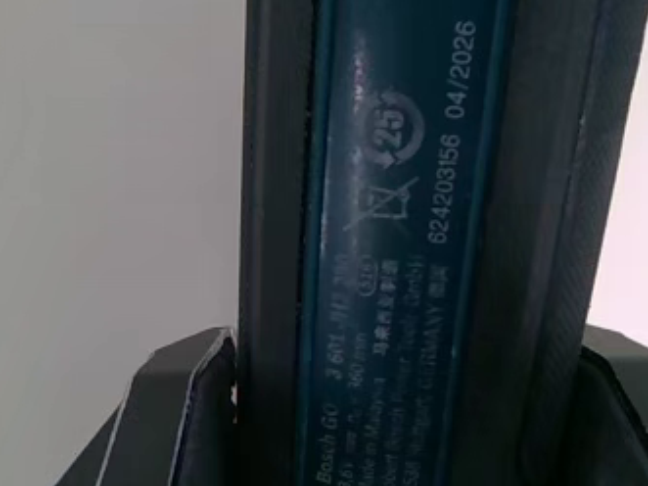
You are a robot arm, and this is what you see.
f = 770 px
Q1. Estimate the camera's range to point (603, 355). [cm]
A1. Approx. 7.5 centimeters.

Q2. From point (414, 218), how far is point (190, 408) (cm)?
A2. Approx. 2.8 centimeters.

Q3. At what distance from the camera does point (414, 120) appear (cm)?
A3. Approx. 6.3 centimeters.

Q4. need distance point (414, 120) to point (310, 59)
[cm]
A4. Approx. 1.0 centimeters.

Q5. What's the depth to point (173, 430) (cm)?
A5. Approx. 6.9 centimeters.

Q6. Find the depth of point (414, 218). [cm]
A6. Approx. 6.5 centimeters.

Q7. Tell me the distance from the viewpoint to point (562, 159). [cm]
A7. Approx. 6.6 centimeters.

